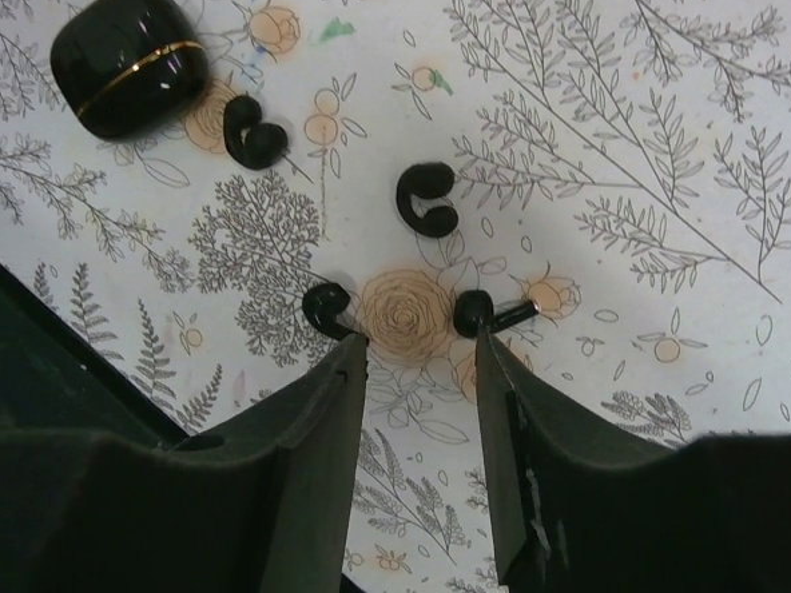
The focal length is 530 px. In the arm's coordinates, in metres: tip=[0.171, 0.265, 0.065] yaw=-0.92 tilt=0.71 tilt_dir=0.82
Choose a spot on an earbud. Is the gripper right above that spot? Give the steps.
Earbud: at (426, 179)
Going straight down, the gripper lands at: (443, 305)
Offset right in the image ~ -0.005 m
Offset up in the image ~ 0.046 m
Image right, in the arm's axes = (cos(yaw), sin(yaw)) = (cos(-0.92), sin(-0.92)) = (0.606, -0.796)
Image up, in the arm's axes = (-sin(yaw), cos(yaw)) = (0.796, 0.606)
Move = offset right * image right + offset up * image up = -0.005 * (0.606, -0.796) + 0.046 * (0.796, 0.606) = (0.034, 0.032) m
Target = tip + move = (0.171, 0.265) + (0.034, 0.032) = (0.205, 0.297) m
Distance to move = sqrt(0.034**2 + 0.032**2) = 0.047 m
Lined up (within 0.02 m)? 0.047 >= 0.02, so no
